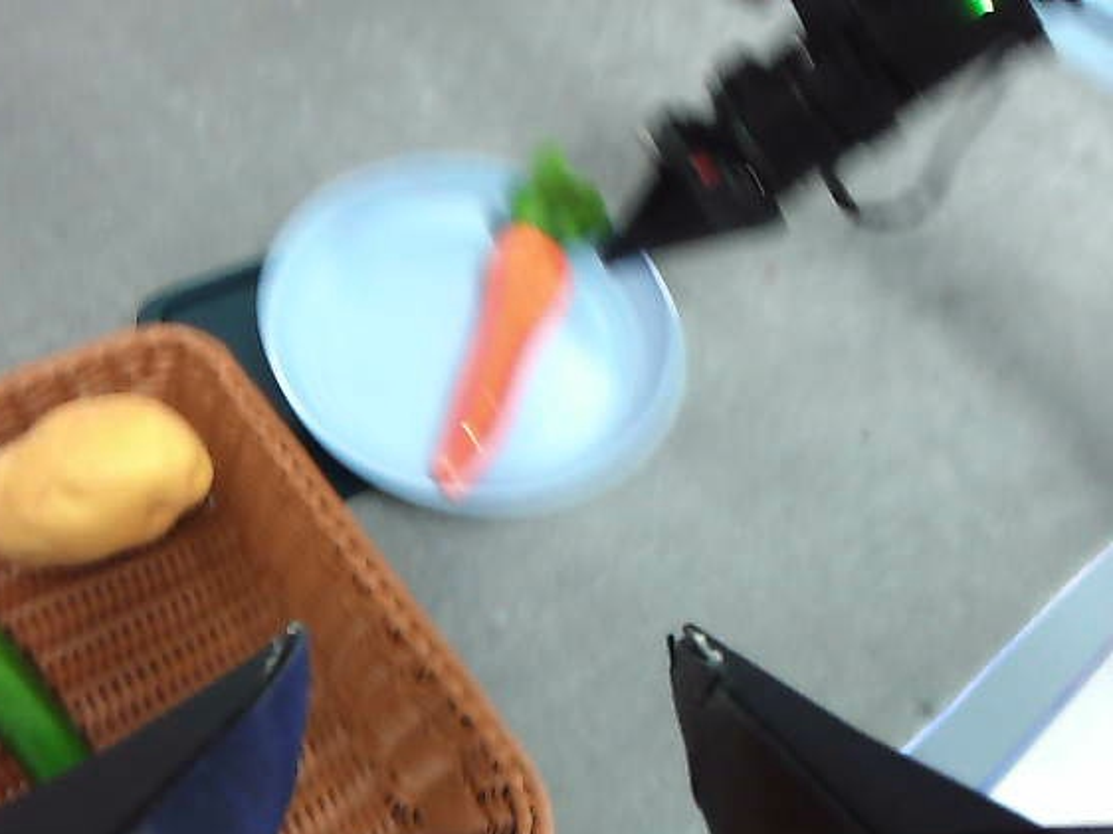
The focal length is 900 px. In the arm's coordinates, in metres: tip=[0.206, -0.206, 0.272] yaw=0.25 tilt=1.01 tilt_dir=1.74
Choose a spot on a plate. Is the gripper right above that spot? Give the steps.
Plate: at (363, 298)
Going straight down, the gripper lands: below the picture
Gap right in the picture ≈ -0.045 m
Gap up in the picture ≈ 0.338 m
Picture right, in the arm's axes = (cos(yaw), sin(yaw)) = (cos(0.25), sin(0.25)) = (0.969, 0.247)
Picture up, in the arm's axes = (-sin(yaw), cos(yaw)) = (-0.247, 0.969)
Move = gap right × picture right + gap up × picture up = -0.045 × (0.969, 0.247) + 0.338 × (-0.247, 0.969) = (-0.127, 0.316) m
Target = tip + move = (0.206, -0.206) + (-0.127, 0.316) = (0.079, 0.110) m
Distance to move = √((-0.127)² + 0.316²) = 0.341 m
Lined up (within 0.02 m)? 0.341 ≥ 0.02, so no
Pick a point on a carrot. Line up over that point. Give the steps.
Carrot: at (504, 357)
Going straight down, the gripper lands: below the picture
Gap right in the picture ≈ 0.035 m
Gap up in the picture ≈ 0.288 m
Picture right, in the arm's axes = (cos(yaw), sin(yaw)) = (cos(0.25), sin(0.25)) = (0.969, 0.247)
Picture up, in the arm's axes = (-sin(yaw), cos(yaw)) = (-0.247, 0.969)
Move = gap right × picture right + gap up × picture up = 0.035 × (0.969, 0.247) + 0.288 × (-0.247, 0.969) = (-0.037, 0.288) m
Target = tip + move = (0.206, -0.206) + (-0.037, 0.288) = (0.169, 0.082) m
Distance to move = √((-0.037)² + 0.288²) = 0.290 m
Lined up to begin with (within 0.02 m)? 0.290 ≥ 0.02, so no
